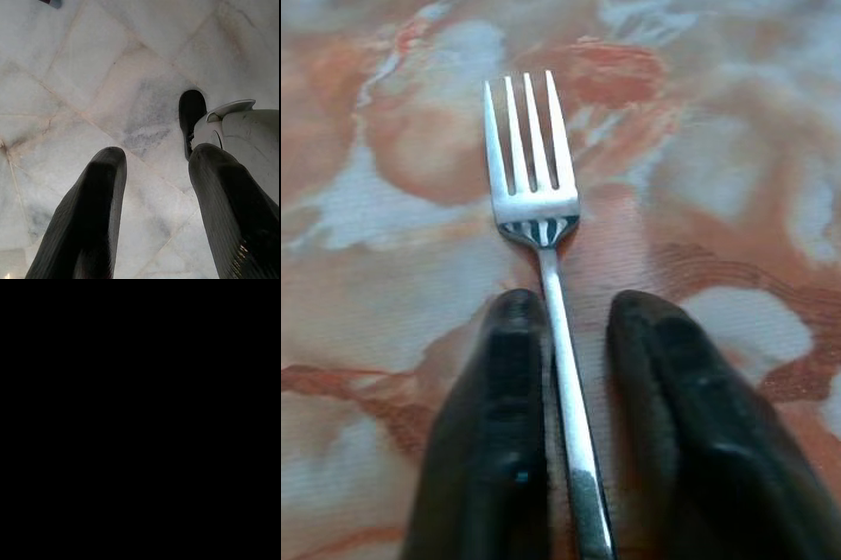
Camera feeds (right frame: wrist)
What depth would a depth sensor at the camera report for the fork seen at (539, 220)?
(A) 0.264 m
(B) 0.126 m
(B)
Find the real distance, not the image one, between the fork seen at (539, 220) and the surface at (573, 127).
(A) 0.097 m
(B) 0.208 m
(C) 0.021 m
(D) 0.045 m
(D)
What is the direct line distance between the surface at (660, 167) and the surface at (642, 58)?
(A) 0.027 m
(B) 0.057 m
(B)
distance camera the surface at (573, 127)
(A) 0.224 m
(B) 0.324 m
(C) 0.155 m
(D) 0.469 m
(C)
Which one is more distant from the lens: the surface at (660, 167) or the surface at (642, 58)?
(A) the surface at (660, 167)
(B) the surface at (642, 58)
(B)
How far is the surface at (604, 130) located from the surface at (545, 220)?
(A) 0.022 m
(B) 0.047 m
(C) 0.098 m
(B)
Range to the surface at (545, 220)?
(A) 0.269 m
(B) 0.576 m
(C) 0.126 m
(C)
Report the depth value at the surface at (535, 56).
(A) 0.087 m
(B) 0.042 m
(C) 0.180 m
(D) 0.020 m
(C)
